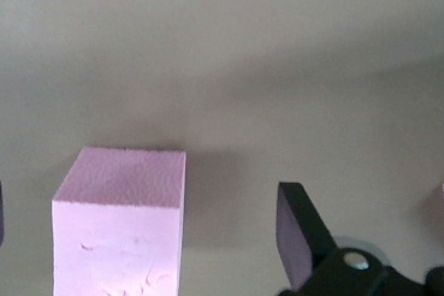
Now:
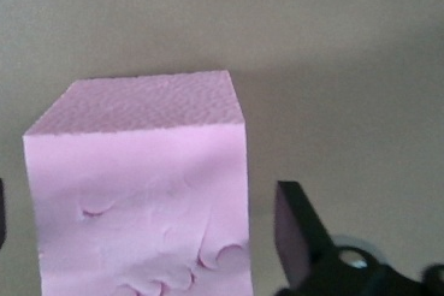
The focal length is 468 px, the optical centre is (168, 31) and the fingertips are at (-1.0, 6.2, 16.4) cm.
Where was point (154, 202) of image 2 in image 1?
[124, 245]
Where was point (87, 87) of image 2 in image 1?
[91, 156]
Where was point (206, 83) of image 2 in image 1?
[167, 165]
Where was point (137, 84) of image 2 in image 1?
[124, 158]
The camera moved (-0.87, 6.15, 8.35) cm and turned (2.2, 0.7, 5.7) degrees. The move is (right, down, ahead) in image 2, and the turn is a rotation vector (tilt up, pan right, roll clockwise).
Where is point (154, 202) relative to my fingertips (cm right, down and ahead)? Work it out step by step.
Match in image 1: (124, 245)
Lens distortion: small
Corrected for the turn = (124, 245) rotated by (-2.2, -0.7, -5.7) degrees = (140, 271)
Parallax in y = 271 - 202 = 69 px
Pixels from centre = 271 - 31 = 240 px
Depth = (focal length * move down - pixels from centre * move ahead) / parallax = (468 * 6.15 - 240 * 8.35) / 69 = (2878.2 - 2004) / 69 = 874.2 / 69 = 12.7 cm
Right of the camera = (x - centre x) * depth / focal length = (154 - 168) * 12.7 / 468 = -0.4 cm
Down from the camera = (y - centre y) * depth / focal length = (202 - 31) * 12.7 / 468 = 4.6 cm
From the fingertips = (right, down, depth) - fingertips = (-0.4, 4.6, 12.7) - (-1.0, 6.2, 16.4) = (0.6, -1.6, -3.7) cm
Would closing now pinch that exact spot? no
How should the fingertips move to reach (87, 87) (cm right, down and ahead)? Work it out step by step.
Match in image 1: (91, 156)
Lens distortion: small
Corrected for the turn = (91, 156) rotated by (-2.2, -0.7, -5.7) degrees = (98, 183)
Parallax in y = 183 - 87 = 96 px
Pixels from centre = 183 - 31 = 152 px
Depth = (focal length * move down - pixels from centre * move ahead) / parallax = (468 * 6.15 - 152 * 8.35) / 96 = (2878.2 - 1269.2) / 96 = 1609 / 96 = 16.8 cm
Right of the camera = (x - centre x) * depth / focal length = (87 - 168) * 16.8 / 468 = -2.9 cm
Down from the camera = (y - centre y) * depth / focal length = (87 - 31) * 16.8 / 468 = 2.0 cm
From the fingertips = (right, down, depth) - fingertips = (-2.9, 2.0, 16.8) - (-1.0, 6.2, 16.4) = (-1.9, -4.2, 0.4) cm
Would closing now pinch that exact spot? no
